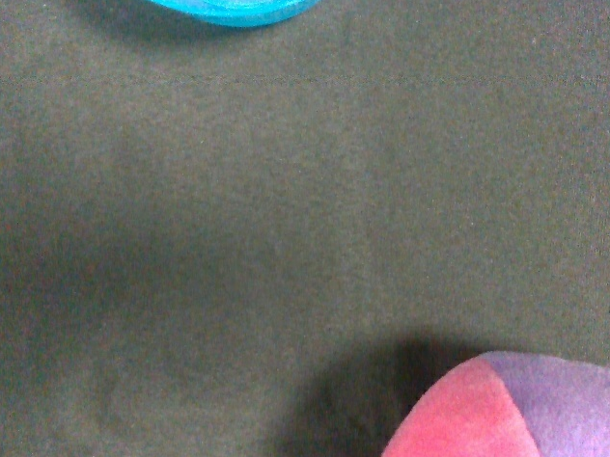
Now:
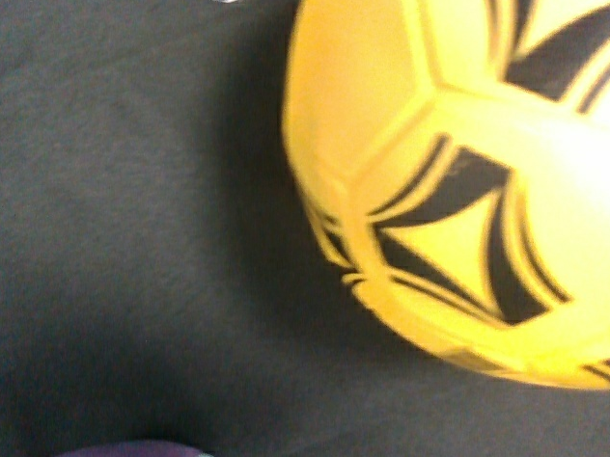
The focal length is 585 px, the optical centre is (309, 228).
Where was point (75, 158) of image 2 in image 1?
[548, 61]
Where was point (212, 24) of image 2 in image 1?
out of view
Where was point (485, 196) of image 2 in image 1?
out of view
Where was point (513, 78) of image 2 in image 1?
out of view
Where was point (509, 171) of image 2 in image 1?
out of view
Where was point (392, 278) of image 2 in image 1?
out of view
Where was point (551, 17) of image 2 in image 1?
out of view
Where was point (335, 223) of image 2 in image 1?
out of view
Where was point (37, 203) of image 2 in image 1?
[493, 94]
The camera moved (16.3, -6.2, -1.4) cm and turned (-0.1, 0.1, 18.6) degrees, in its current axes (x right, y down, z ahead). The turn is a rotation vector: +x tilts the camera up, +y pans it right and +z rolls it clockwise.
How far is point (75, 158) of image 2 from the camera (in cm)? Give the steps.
In image 1: (548, 61)
Lens distortion: small
With the camera's turn undone = (548, 61) rotated by (0.1, -0.1, -18.6) degrees = (481, -7)
Parallax in x = 481 − 75 = 406 px
Pixels from centre = 481 − 309 = 172 px
Depth = (focal length × move right − pixels from centre × move ahead) / parallax = (585 × 16.3 − 172 × (-1.4)) / 406 = (9535.5 − (-240.8)) / 406 = 9776.3 / 406 = 24.1 cm
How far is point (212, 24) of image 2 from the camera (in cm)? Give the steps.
In image 1: out of view, so can't triangulate
Estimated depth ≈ 24.3 cm
